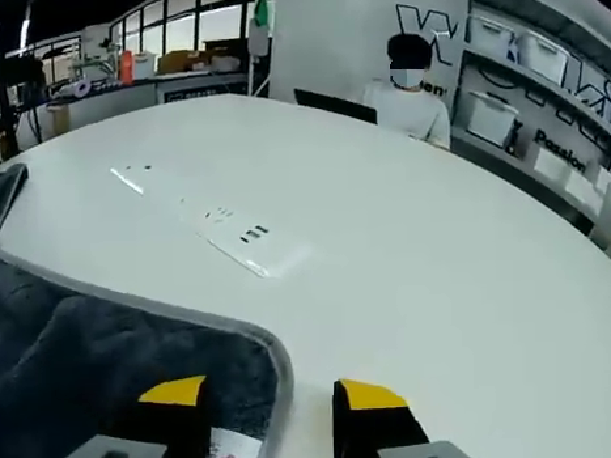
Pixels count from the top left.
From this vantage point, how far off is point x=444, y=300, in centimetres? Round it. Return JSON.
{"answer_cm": 19}
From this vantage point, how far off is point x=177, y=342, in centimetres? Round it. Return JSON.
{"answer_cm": 13}
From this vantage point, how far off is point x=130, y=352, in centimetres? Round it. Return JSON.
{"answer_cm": 12}
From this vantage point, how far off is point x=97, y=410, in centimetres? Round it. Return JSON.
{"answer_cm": 8}
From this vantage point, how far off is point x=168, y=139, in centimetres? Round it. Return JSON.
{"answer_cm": 43}
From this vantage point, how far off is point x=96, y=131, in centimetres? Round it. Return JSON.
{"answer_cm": 50}
